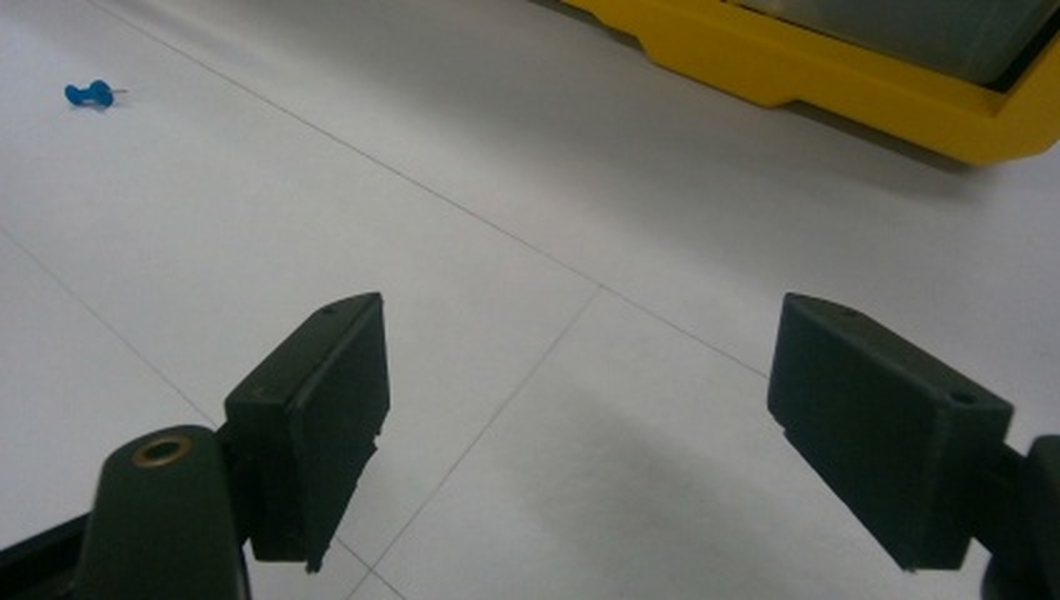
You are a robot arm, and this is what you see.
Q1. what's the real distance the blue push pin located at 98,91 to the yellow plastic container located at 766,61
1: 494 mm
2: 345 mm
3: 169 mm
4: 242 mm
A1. 4

